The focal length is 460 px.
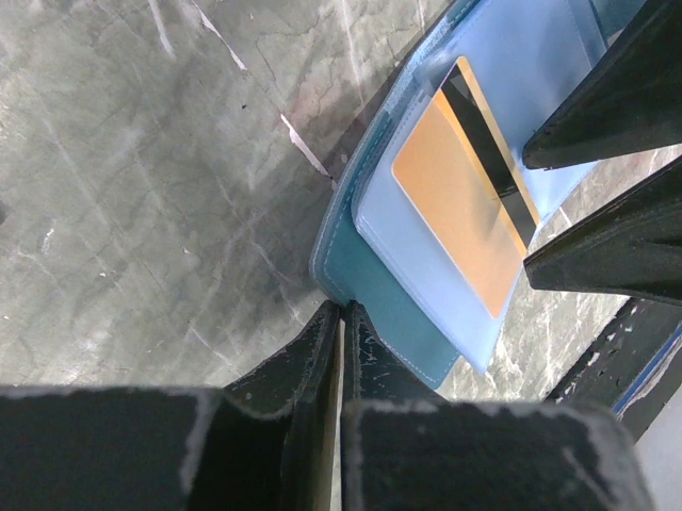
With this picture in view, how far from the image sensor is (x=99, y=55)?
117 millimetres

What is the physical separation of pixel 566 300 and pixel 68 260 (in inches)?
8.87

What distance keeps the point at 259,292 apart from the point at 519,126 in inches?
4.55

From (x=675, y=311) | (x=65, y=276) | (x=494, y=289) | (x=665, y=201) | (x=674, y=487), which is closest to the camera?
(x=665, y=201)

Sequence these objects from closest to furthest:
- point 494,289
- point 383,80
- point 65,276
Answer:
point 65,276
point 383,80
point 494,289

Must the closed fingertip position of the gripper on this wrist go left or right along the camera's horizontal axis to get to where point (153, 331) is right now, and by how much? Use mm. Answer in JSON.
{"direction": "left", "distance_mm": 59}

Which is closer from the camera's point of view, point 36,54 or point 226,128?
point 36,54

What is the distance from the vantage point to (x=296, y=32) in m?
0.136

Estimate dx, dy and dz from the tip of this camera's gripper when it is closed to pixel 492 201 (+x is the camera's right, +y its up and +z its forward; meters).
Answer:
(0.056, 0.038, 0.020)

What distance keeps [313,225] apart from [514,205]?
0.081m

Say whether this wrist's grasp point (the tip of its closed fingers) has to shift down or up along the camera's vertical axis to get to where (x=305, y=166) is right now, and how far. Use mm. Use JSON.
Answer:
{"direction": "up", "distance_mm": 47}

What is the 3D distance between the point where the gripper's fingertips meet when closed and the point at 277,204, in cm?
4.1

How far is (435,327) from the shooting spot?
0.541 feet

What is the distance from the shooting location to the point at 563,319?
24.3cm

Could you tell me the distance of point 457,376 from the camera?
21.7 centimetres

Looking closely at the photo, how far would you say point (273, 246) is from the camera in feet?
0.504

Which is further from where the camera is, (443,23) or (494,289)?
(494,289)

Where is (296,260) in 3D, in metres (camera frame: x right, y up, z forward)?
(-0.015, -0.002, 0.159)

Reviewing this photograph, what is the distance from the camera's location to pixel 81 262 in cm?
12.9

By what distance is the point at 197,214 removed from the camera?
0.140 metres

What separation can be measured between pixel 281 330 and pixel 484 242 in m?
0.081

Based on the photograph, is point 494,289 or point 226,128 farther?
point 494,289

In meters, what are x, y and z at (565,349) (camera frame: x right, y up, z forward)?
(0.127, -0.053, 0.254)

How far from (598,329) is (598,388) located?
45 millimetres

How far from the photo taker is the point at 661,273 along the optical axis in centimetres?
12.7

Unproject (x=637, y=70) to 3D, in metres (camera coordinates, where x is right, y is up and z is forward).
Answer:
(0.097, 0.061, 0.145)

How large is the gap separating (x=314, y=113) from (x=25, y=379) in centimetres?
11.4
